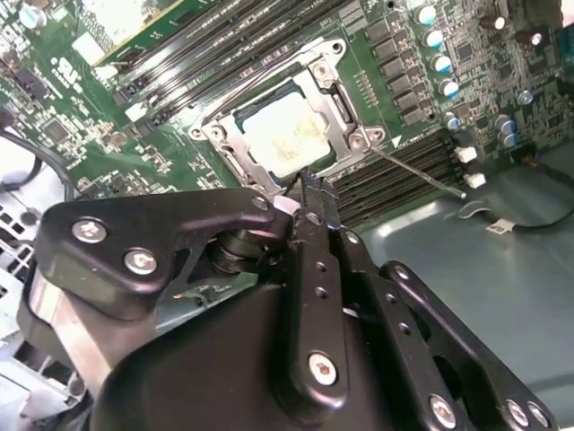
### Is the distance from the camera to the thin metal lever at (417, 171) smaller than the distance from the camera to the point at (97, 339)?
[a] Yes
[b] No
[b]

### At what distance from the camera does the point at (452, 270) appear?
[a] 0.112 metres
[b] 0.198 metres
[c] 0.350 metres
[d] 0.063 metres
[b]

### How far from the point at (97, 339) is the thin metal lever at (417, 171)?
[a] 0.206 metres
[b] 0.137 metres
[a]

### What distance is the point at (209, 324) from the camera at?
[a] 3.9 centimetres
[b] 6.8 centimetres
[b]

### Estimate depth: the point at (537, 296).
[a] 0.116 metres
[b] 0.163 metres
[b]

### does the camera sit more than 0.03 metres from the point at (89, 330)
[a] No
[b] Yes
[b]

